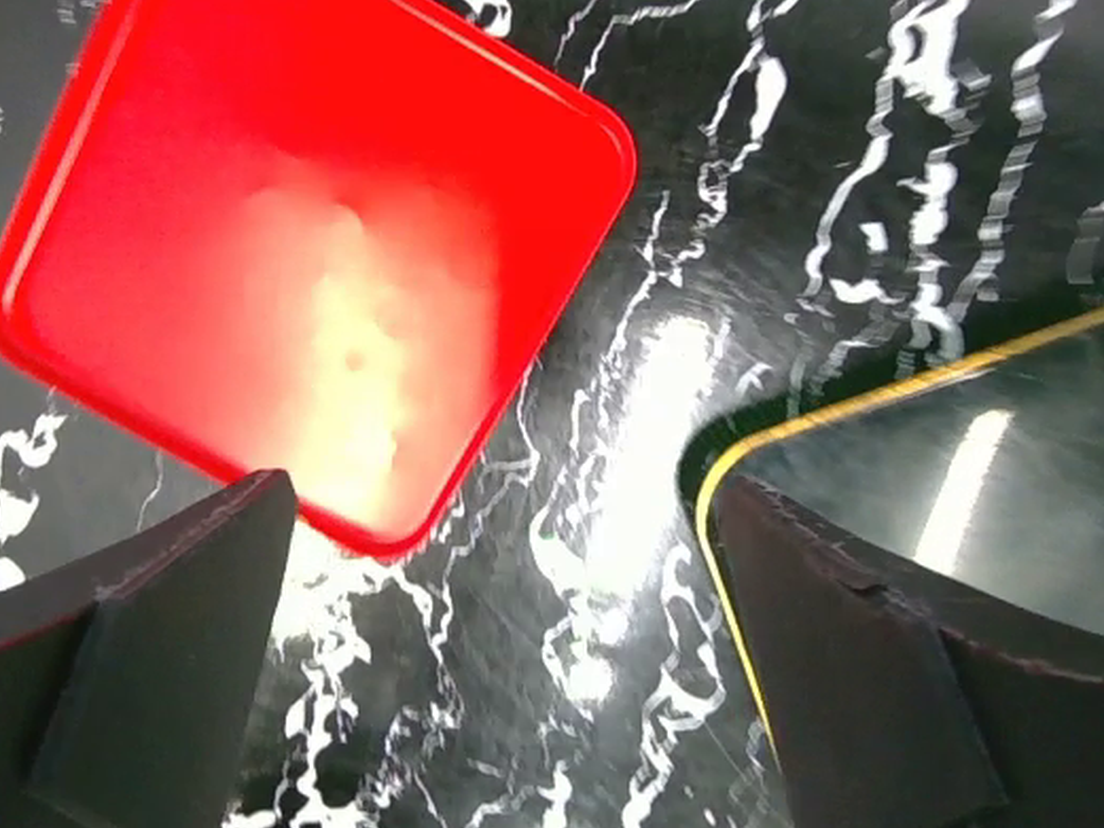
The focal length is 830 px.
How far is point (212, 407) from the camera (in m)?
0.312
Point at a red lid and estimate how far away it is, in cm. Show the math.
Position in the image: (314, 212)
Opposite edges: (66, 93), (532, 357)
Span in the image = √((532 − 66)² + (357 − 93)²) = 536 px
Real span ≈ 19.0 cm
Depth = focal length × real span ÷ span in the image = 830 × 19.0 ÷ 536 = 29.4 cm
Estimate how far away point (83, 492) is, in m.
0.321
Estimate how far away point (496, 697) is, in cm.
33.4
